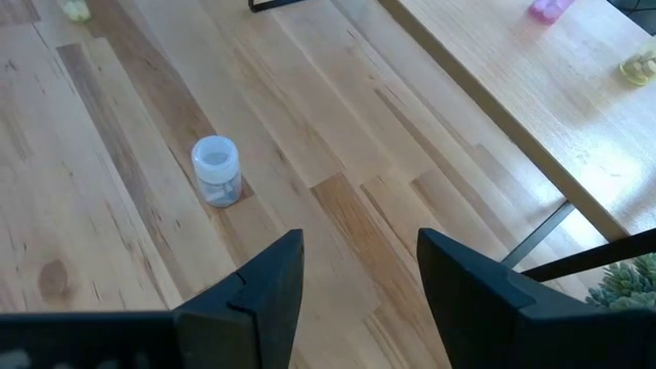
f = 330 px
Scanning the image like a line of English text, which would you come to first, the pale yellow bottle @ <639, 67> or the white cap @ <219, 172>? the white cap
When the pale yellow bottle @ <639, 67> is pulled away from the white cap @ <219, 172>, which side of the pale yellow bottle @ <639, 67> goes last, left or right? left
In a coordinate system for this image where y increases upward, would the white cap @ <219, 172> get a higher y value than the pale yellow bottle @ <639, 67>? no
